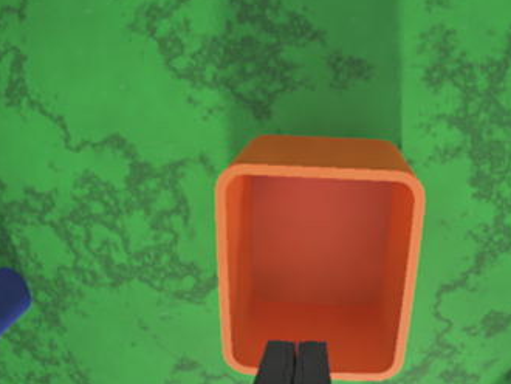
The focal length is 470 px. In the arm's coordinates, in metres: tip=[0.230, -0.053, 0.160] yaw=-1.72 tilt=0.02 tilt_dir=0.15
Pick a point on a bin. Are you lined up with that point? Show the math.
Bin: pixel (318, 251)
Going straight down, the gripper lands at: (311, 234)
Offset right in the image ≈ 0.004 m
Offset up in the image ≈ -0.011 m
Image right, in the arm's axes = (cos(yaw), sin(yaw)) = (cos(-1.72), sin(-1.72)) = (-0.149, -0.989)
Image up, in the arm's axes = (-sin(yaw), cos(yaw)) = (0.989, -0.149)
Move = offset right × image right + offset up × image up = 0.004 × (-0.149, -0.989) + (-0.011) × (0.989, -0.149) = (-0.011, -0.002) m
Goal = tip + move = (0.230, -0.053) + (-0.011, -0.002) = (0.219, -0.055) m
Distance to move = √((-0.011)² + (-0.002)²) = 0.011 m
Lined up (within 0.02 m)? 0.011 < 0.02, so yes
